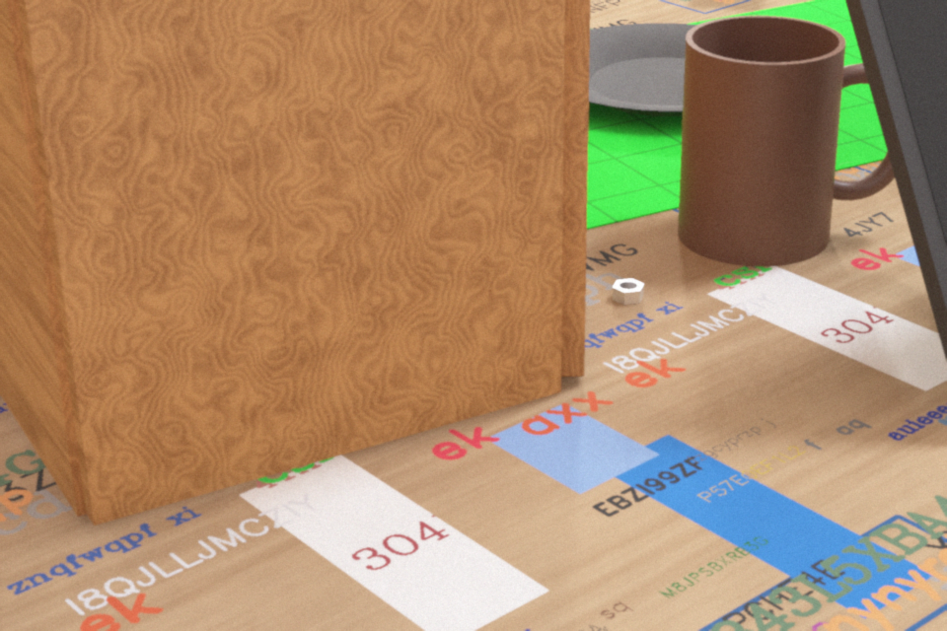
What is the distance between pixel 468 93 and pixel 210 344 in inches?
5.26

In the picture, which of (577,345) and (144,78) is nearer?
(144,78)

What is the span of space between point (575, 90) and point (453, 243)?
0.252ft

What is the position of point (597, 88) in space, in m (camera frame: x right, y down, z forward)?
(0.075, -0.137, 1.067)

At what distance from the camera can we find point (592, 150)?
987 millimetres

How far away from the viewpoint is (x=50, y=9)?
572mm

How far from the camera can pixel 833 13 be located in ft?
3.961

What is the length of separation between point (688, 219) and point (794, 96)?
8.6 cm

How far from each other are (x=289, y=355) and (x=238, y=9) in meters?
0.137

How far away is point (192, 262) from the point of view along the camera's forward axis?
633 mm

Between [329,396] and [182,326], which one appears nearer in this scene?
[182,326]

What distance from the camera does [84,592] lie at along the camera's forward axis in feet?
2.038

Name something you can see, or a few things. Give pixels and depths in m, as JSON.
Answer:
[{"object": "mug", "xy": [764, 139], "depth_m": 0.822}]

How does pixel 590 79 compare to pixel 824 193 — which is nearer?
pixel 824 193

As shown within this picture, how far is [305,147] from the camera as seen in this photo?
2.090 ft

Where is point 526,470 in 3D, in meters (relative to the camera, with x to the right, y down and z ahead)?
(0.021, 0.060, 0.689)

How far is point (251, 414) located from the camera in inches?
26.42

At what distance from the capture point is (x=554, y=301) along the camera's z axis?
0.721 metres
